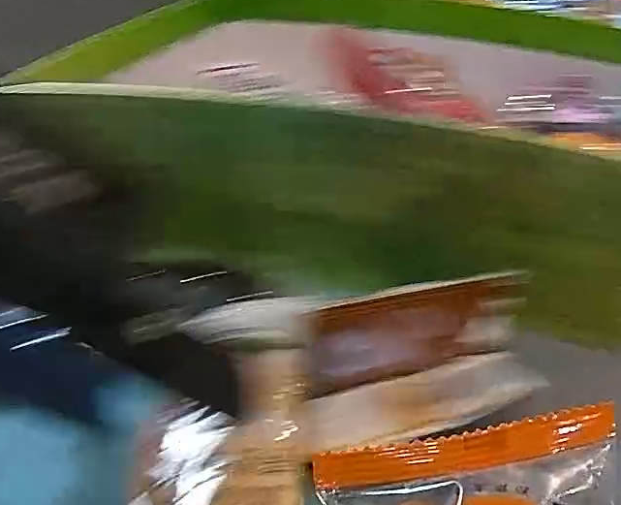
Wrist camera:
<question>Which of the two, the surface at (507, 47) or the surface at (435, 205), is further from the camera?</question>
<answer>surface at (507, 47)</answer>
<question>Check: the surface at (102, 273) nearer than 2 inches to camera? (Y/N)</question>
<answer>N</answer>
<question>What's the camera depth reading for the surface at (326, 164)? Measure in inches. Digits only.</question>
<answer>9.0</answer>
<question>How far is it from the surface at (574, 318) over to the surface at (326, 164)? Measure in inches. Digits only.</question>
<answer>3.6</answer>
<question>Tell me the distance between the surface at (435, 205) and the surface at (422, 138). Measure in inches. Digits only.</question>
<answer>0.9</answer>
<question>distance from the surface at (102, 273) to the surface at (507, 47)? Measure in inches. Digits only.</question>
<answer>12.8</answer>
